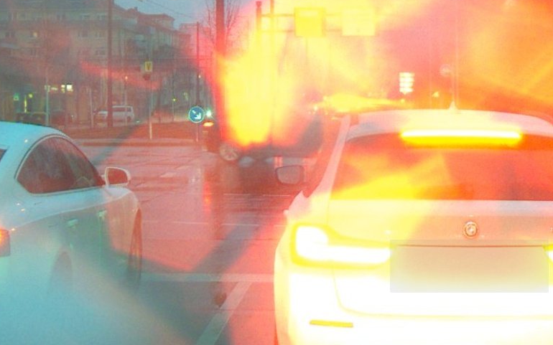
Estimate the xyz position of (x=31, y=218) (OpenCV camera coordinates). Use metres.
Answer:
(-1.27, 0.22, 6.22)

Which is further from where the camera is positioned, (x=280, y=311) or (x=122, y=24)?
(x=122, y=24)

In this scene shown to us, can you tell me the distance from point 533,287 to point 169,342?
1.64 m

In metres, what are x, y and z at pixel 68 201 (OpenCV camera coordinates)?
(-1.24, 0.16, 7.16)

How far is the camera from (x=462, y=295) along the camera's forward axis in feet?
16.8

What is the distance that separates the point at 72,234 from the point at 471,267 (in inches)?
99.9

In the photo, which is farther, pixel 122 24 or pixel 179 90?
pixel 122 24

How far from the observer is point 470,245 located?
5172 mm

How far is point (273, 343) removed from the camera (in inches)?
201

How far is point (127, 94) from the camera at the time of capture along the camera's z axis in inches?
1962

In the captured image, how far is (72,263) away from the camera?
6.95 metres

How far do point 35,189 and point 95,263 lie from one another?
1136 mm

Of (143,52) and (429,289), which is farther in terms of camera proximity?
(143,52)

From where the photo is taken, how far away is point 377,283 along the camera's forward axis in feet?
17.0

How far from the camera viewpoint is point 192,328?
201 inches

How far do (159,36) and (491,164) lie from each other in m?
45.3

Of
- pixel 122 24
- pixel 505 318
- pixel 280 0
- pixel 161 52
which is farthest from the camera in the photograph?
pixel 280 0

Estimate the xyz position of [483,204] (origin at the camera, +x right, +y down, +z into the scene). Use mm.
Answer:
(929, 141, 5164)

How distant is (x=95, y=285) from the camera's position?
7.30 m

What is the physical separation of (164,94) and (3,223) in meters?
39.8

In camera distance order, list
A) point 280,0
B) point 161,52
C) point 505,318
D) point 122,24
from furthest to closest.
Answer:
point 280,0
point 122,24
point 161,52
point 505,318

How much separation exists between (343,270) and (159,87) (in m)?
45.1

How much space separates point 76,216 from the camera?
6.30 m
